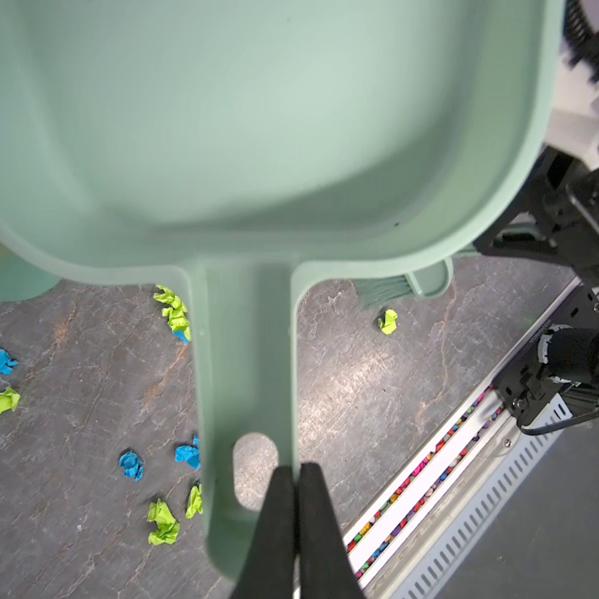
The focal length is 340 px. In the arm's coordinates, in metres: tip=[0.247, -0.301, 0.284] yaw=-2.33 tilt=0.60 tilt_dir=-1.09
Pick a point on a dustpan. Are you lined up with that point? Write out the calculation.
Dustpan: at (219, 130)
Where the gripper would land if lowered straight down: (286, 490)
Offset right in the image: about -0.020 m
Offset up in the image: about 0.092 m
Image right, in the arm's axes = (cos(yaw), sin(yaw)) = (cos(-2.33), sin(-2.33)) = (-0.688, -0.725)
Image up, in the arm's axes = (-sin(yaw), cos(yaw)) = (0.725, -0.688)
Move = offset right * image right + offset up * image up = -0.020 * (-0.688, -0.725) + 0.092 * (0.725, -0.688) = (0.080, -0.049) m
Goal = tip + move = (0.247, -0.301) + (0.080, -0.049) = (0.327, -0.350) m
Distance to move = sqrt(0.080^2 + (-0.049)^2) = 0.094 m
Lined up (within 0.02 m)? 0.094 >= 0.02, so no
